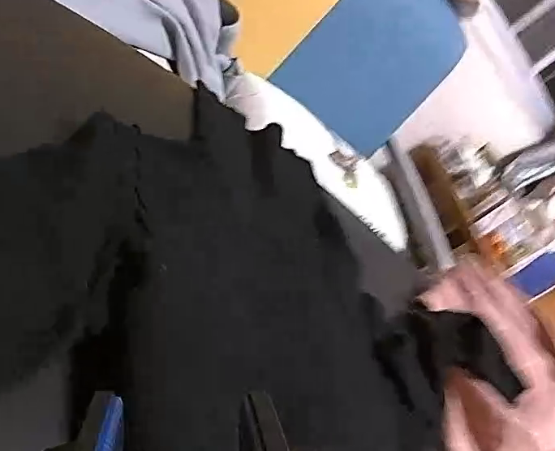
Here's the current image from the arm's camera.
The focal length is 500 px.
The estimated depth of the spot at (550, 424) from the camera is 57.8 centimeters.
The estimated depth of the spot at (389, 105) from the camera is 122.7 centimeters.
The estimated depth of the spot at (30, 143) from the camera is 30.3 centimeters.
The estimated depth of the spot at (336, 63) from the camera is 111.3 centimeters.
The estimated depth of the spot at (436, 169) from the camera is 164.8 centimeters.
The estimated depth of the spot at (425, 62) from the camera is 118.7 centimeters.
